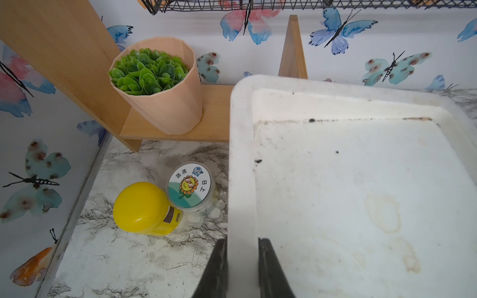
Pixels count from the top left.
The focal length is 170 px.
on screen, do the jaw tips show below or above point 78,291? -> above
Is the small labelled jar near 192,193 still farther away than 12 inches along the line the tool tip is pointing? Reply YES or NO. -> NO
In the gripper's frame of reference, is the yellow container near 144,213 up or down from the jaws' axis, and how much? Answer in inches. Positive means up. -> -4.0
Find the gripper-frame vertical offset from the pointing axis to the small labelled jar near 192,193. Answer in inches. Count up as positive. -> -4.0
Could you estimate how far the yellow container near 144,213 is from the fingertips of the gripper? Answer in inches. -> 8.3
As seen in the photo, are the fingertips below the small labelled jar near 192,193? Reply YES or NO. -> YES
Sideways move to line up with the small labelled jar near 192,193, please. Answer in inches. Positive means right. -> -3.2
